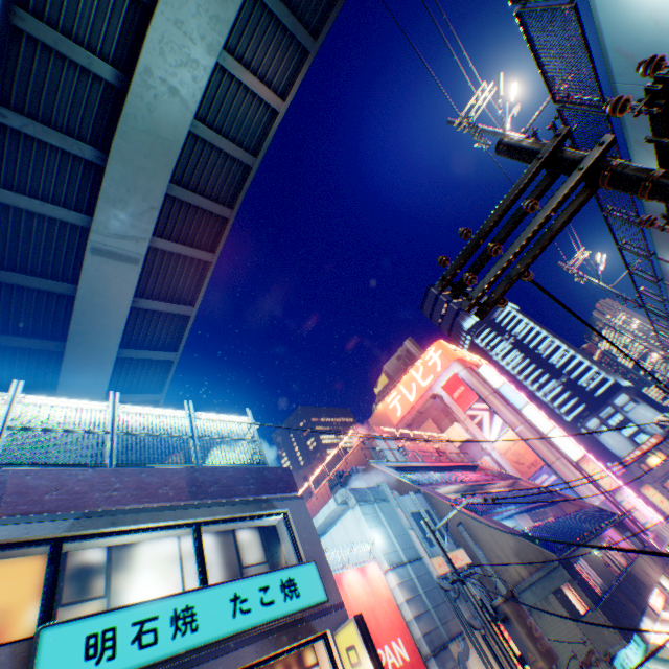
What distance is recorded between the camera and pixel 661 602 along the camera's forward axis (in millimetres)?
19672

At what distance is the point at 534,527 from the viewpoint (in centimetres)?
1814

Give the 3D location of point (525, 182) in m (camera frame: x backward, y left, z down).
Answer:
(-3.25, -1.86, -1.48)

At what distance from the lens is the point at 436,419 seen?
4338cm

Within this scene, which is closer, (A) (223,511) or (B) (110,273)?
(A) (223,511)

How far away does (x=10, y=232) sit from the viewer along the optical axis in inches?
544

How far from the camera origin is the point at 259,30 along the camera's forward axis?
13.5 meters

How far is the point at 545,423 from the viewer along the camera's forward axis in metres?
36.0

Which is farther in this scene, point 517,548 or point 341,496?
point 517,548

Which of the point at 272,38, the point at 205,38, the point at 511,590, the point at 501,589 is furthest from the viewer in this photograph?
the point at 501,589

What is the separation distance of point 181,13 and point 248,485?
15.4 meters

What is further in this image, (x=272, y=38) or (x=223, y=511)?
(x=272, y=38)

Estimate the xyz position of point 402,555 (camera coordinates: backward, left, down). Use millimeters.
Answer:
(-13078, -2677, 8644)

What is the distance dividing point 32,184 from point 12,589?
14.3m

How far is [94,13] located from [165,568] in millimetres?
17105

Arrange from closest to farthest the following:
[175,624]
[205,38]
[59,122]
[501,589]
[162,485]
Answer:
[175,624]
[162,485]
[205,38]
[59,122]
[501,589]

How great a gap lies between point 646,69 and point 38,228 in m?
19.1

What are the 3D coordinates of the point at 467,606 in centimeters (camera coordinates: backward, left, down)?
(-1348, -537, 1097)

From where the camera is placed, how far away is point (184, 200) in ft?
51.2

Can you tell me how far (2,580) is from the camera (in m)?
6.01

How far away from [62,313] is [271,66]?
1518 centimetres

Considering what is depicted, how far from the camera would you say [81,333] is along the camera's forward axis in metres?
16.0

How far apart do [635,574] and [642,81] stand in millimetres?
24068
